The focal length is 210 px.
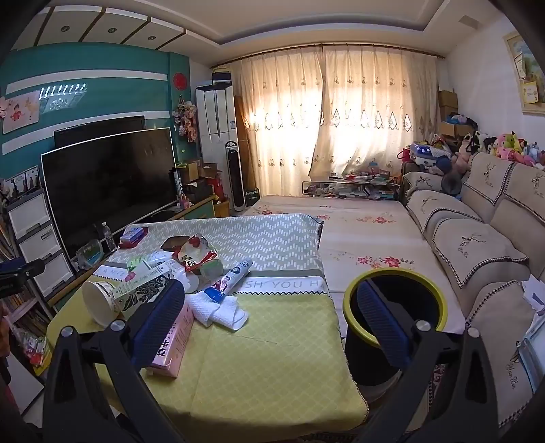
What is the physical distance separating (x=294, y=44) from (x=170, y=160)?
2.280 meters

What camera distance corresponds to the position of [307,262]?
0.437m

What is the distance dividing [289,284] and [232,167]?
7.830ft

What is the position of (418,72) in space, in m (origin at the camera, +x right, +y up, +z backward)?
(1.994, 2.020, -1.713)

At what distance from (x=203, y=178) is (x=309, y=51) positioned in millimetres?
2279

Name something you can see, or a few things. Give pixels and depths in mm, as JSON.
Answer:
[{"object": "bin", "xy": [423, 298], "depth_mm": 366}]

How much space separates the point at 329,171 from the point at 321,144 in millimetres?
403

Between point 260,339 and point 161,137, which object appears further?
point 161,137

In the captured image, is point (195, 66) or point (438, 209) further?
point (195, 66)

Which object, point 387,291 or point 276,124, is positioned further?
point 276,124

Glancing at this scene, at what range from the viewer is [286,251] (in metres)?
0.489

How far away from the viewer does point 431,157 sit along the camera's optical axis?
1696mm

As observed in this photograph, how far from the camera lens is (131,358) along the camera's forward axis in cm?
5.1

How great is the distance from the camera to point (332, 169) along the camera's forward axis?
279.8 cm

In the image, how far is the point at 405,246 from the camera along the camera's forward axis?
1.338 meters

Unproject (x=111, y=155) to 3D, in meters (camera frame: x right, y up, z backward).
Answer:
(-1.382, 0.589, -1.363)

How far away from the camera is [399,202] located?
2205 millimetres

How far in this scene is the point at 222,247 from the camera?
1.723ft
